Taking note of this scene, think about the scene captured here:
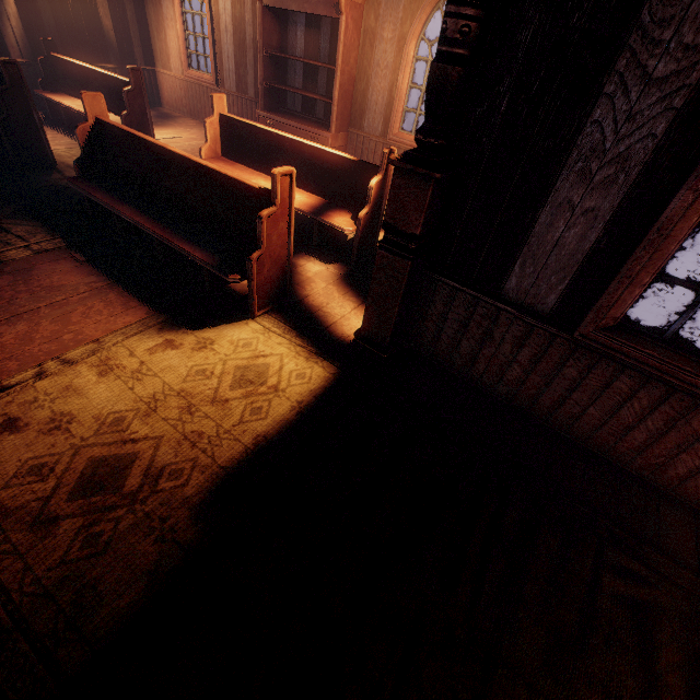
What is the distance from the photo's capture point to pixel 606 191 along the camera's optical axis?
2043mm

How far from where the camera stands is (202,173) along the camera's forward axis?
132 inches

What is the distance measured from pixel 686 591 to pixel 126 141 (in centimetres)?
610

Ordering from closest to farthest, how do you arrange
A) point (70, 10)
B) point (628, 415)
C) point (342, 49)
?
point (628, 415) → point (342, 49) → point (70, 10)

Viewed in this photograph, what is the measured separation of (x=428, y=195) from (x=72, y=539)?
2.81 m

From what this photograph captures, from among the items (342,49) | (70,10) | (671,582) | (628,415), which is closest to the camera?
(671,582)

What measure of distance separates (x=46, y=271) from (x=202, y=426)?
2.66 m

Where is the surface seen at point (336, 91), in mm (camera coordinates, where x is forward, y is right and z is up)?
(6180, -241, 4567)

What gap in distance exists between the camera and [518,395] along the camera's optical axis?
117 inches

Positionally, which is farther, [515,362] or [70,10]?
[70,10]

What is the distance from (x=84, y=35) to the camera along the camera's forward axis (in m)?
7.88

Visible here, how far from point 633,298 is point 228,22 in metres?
9.45

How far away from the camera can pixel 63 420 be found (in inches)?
91.5

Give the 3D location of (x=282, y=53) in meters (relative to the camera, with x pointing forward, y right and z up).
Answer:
(6.92, -1.33, 5.87)

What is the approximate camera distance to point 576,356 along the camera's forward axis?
2.54m

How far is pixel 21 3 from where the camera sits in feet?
22.8

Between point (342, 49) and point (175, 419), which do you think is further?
point (342, 49)

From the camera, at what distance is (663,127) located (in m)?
1.79

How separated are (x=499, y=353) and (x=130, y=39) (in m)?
11.6

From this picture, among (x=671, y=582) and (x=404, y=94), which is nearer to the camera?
(x=671, y=582)

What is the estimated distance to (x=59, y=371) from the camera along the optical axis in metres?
2.62

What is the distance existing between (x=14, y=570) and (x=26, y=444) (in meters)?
0.76

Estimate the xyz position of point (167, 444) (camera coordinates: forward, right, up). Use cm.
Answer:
(230, -120, -62)
